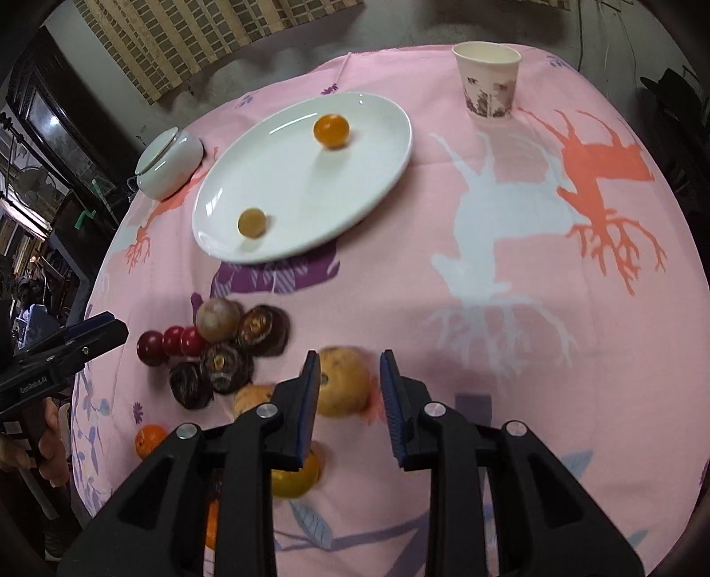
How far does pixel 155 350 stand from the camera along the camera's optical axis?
222 mm

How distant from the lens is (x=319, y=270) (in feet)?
0.726

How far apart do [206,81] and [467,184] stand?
3.760 feet

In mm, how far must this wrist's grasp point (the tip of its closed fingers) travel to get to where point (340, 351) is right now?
36

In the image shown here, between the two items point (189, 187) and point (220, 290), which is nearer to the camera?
point (220, 290)

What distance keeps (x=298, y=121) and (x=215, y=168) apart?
127 millimetres

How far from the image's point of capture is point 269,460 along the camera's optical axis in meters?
0.065

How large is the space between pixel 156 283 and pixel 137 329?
0.069 meters

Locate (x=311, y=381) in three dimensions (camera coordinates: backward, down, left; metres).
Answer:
(-0.097, 0.034, 0.015)

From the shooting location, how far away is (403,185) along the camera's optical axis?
231mm

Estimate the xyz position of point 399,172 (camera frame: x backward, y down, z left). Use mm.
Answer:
(-196, -91, -37)

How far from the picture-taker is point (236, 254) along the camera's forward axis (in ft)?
0.740

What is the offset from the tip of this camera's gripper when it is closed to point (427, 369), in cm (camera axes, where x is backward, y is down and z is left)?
(-3.8, 1.5, -4.7)

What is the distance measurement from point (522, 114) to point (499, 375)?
284mm

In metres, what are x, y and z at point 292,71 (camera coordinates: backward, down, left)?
(-0.743, -0.798, 0.217)

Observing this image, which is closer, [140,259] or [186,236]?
[186,236]

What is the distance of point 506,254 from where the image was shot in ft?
0.576

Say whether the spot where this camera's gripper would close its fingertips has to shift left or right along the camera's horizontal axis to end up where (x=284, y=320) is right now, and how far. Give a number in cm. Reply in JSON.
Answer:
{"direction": "left", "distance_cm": 5.6}

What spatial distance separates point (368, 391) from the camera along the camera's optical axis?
0.526ft

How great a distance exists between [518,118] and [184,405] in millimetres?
446

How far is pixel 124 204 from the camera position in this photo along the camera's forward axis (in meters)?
1.053

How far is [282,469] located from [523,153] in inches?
11.45

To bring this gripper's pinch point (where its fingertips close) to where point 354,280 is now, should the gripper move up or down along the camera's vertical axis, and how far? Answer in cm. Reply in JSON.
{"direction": "up", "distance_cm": 4.4}

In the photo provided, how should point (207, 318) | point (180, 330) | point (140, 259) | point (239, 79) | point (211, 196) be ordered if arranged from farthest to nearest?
point (239, 79) → point (140, 259) → point (211, 196) → point (180, 330) → point (207, 318)

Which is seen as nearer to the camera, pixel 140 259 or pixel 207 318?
pixel 207 318

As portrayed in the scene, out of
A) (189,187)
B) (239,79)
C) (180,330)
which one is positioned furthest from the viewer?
(239,79)

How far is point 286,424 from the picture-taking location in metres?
0.075
